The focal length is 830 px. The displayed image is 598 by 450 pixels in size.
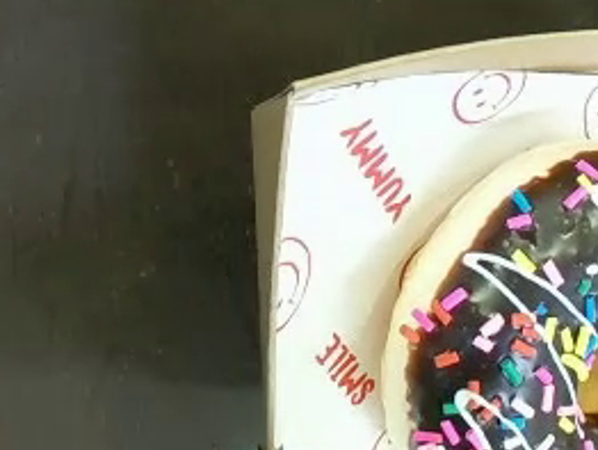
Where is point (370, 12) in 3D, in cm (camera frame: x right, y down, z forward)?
(1.7, -5.0, 18.9)

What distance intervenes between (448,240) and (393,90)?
0.095 feet

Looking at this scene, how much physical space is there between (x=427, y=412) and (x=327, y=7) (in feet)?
0.308

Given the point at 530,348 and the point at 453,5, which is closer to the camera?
the point at 530,348

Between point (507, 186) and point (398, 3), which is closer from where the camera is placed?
point (507, 186)

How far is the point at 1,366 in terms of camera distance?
0.679 feet

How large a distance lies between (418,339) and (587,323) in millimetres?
35

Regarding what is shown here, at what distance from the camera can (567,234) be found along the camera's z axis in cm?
15.0

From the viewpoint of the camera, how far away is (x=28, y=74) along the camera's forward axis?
0.180 meters

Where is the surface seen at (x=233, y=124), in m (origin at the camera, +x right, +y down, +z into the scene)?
(-0.015, -0.024, 0.193)

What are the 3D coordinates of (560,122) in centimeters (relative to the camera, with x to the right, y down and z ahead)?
(5.2, -2.1, 15.9)

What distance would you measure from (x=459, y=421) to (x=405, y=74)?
0.065 metres

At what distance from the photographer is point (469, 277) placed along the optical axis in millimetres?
147

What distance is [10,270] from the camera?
0.197 metres

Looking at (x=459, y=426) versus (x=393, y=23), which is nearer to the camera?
(x=459, y=426)

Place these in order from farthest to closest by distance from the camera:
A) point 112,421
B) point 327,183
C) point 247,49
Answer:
1. point 112,421
2. point 247,49
3. point 327,183

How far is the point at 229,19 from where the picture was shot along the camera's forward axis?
0.604ft

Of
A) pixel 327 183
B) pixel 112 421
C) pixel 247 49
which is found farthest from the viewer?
pixel 112 421

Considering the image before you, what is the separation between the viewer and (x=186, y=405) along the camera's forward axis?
0.221 metres

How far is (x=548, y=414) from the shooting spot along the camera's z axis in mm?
154

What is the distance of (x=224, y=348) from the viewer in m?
0.216

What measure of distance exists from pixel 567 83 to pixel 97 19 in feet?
0.335

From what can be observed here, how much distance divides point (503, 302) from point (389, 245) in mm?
24
